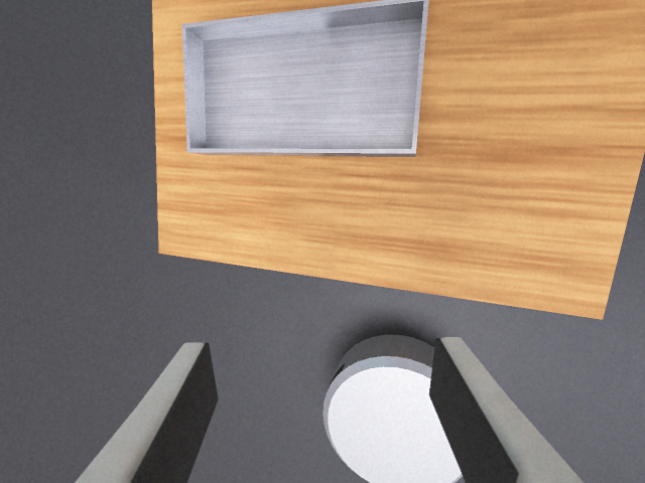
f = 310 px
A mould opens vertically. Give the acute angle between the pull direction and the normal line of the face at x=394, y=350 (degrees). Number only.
90
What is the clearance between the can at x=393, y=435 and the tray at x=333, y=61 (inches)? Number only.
4.2
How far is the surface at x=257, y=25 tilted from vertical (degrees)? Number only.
0
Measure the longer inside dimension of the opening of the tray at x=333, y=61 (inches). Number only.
5.3
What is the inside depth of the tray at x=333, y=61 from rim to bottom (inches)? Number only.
0.6
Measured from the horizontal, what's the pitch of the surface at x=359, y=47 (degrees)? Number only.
0
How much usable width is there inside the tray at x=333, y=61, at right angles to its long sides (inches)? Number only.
2.7
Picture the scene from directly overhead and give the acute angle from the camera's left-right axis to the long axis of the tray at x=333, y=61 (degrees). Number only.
2
